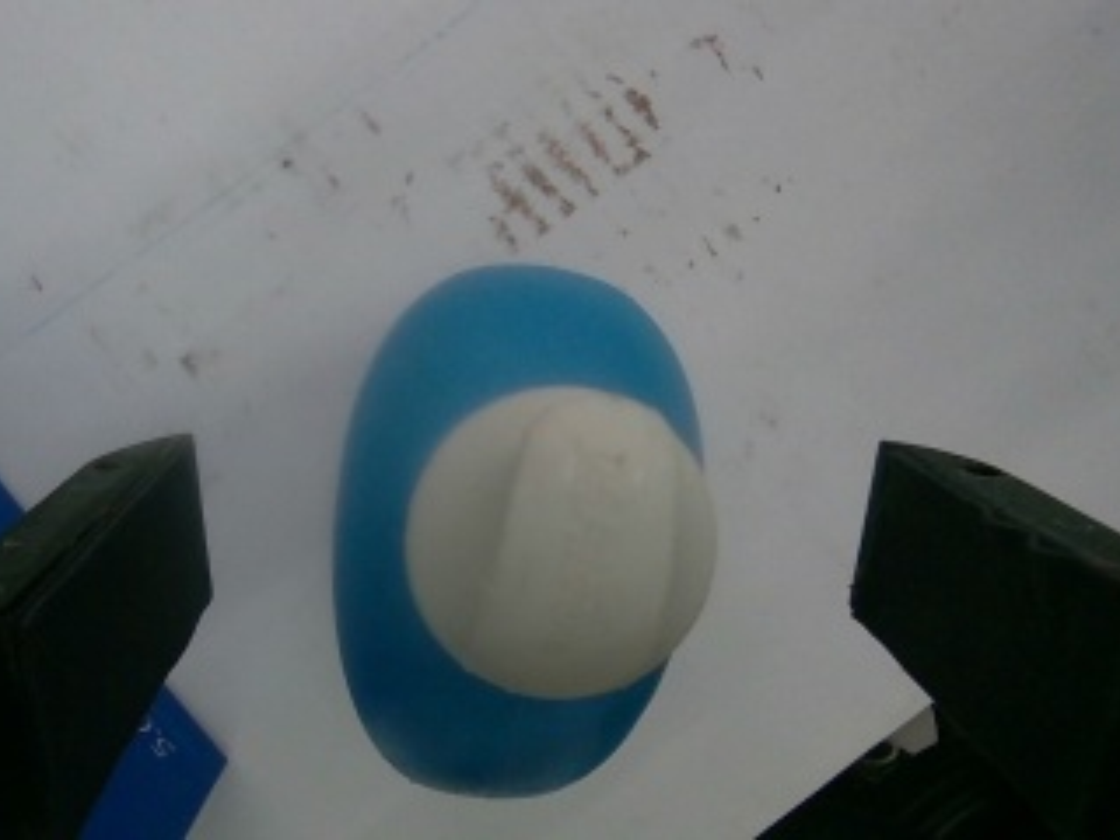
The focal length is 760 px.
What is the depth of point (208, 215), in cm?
25.9
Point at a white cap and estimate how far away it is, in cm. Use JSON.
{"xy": [561, 544], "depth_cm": 6.9}
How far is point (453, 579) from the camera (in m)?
0.074
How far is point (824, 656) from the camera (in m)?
0.276
